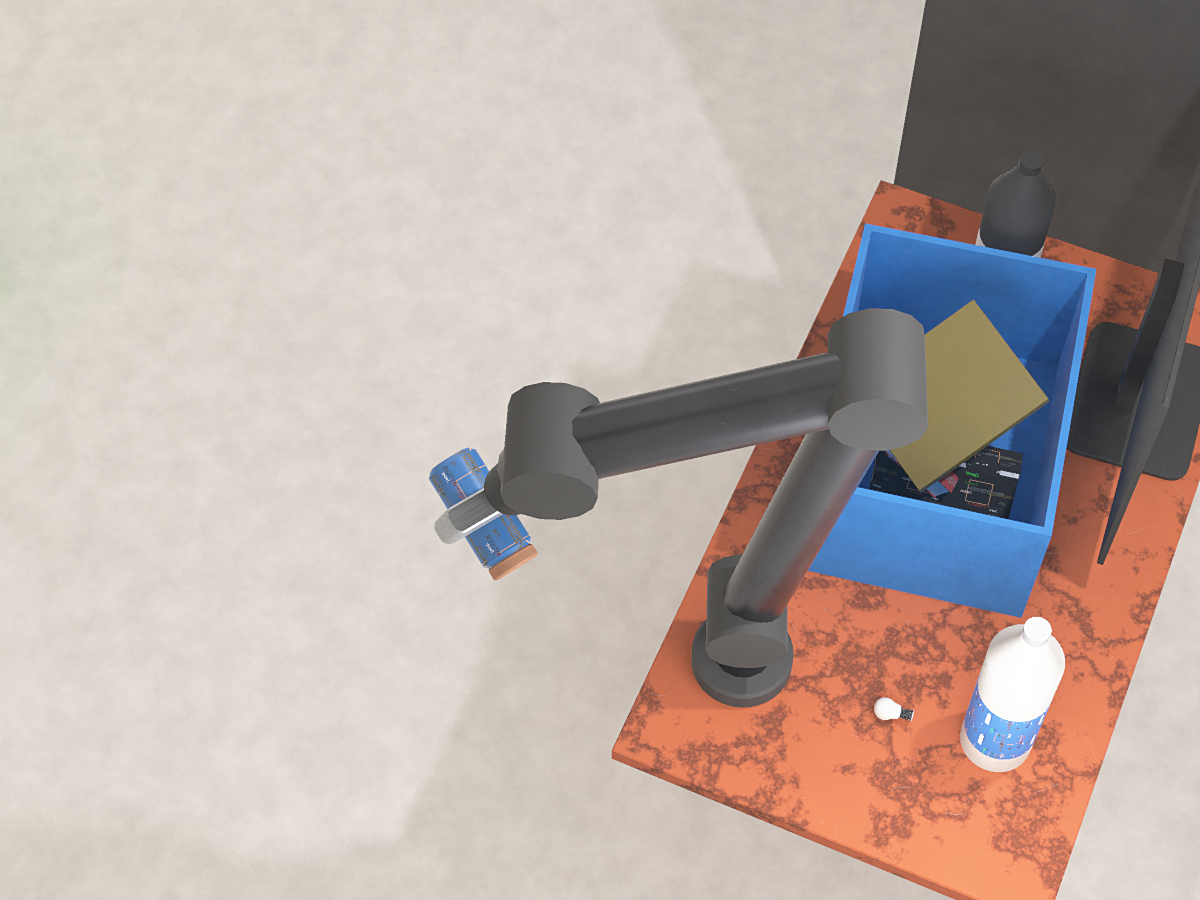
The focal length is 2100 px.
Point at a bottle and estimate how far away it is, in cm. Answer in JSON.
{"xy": [1012, 695], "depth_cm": 238.2}
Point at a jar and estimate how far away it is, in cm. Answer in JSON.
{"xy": [497, 535], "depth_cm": 231.3}
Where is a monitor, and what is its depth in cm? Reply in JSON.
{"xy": [1144, 384], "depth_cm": 273.4}
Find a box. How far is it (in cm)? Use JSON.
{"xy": [967, 395], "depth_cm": 261.7}
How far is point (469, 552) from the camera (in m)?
3.769
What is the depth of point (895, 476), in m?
2.725
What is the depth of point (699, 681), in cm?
262.0
